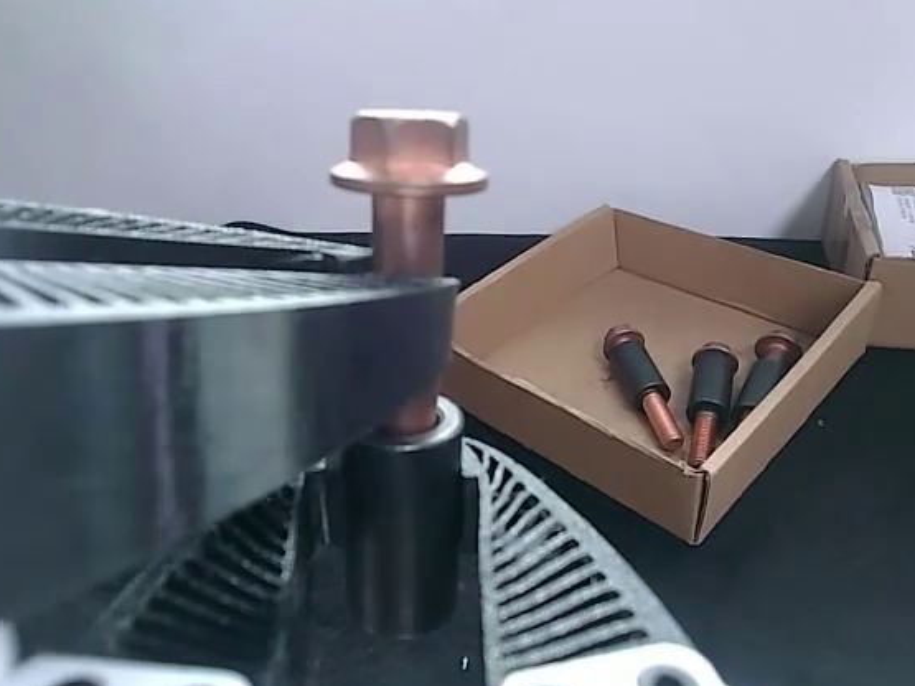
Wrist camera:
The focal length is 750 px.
Measured side to side, is the cardboard box @ (760, 291) larger than 20 cm?
Answer:
nope
Find the depth of the bolt @ (647, 389). (Unit: centimeters)
Answer:
approximately 34.3 cm
Straight-line distance, the cardboard box @ (760, 291) to the bolt @ (647, 389)? (Unit: centimeters)
Answer:
approximately 9.7 cm
